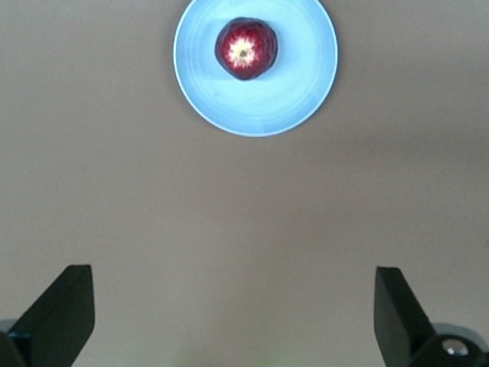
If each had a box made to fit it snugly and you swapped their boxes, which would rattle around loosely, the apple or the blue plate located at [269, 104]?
the apple
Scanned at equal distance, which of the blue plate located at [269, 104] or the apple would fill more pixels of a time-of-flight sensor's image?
the blue plate
